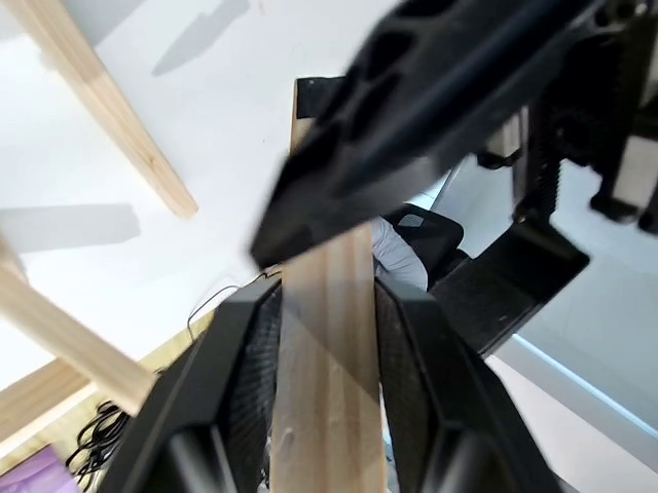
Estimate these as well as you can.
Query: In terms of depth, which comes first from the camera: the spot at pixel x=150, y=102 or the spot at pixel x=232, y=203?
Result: the spot at pixel x=150, y=102
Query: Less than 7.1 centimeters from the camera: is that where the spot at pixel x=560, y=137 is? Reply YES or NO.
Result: NO
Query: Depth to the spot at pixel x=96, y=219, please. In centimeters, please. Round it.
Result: 27 centimeters
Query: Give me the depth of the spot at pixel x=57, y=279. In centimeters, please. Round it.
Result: 28 centimeters
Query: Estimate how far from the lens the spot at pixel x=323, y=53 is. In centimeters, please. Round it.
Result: 37 centimeters
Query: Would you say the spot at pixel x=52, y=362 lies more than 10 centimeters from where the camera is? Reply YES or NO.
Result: YES
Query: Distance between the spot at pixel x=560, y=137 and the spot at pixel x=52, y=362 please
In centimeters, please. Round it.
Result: 25 centimeters
